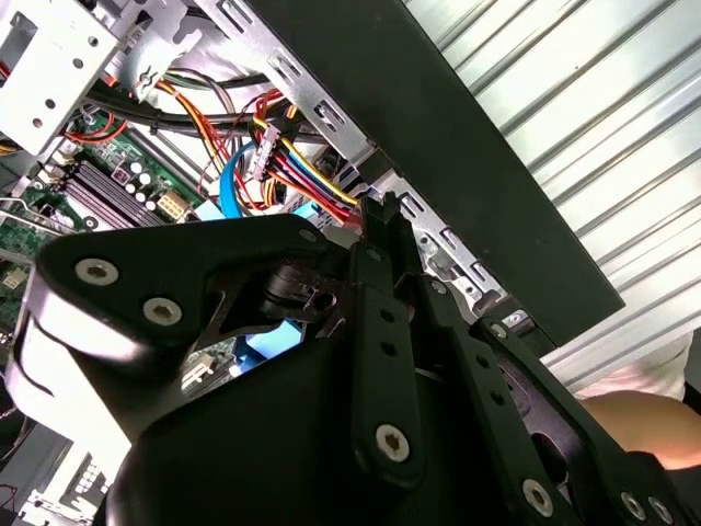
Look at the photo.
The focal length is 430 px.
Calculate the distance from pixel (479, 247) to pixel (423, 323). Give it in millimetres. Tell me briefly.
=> Straight line: 77mm.
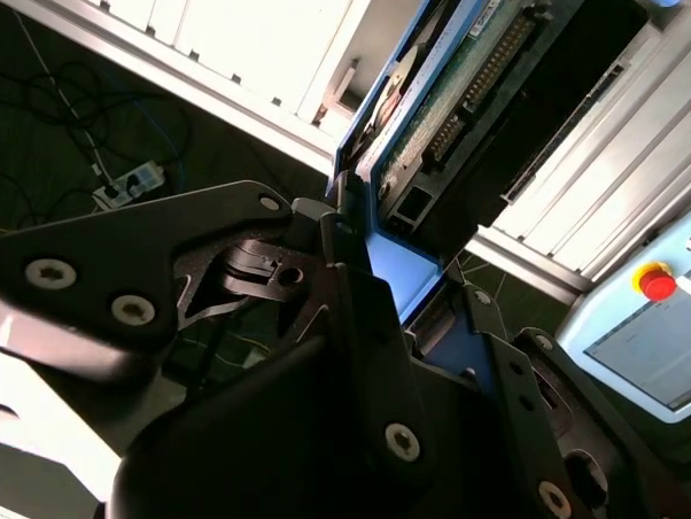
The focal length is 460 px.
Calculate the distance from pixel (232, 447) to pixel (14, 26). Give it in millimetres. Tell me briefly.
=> Straight line: 1519mm.
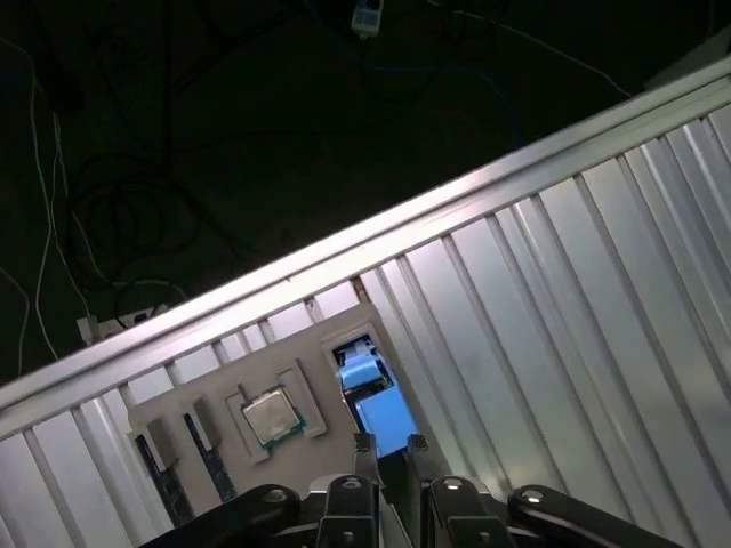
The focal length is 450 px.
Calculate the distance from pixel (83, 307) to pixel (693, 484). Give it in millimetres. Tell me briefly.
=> Straight line: 1298mm.
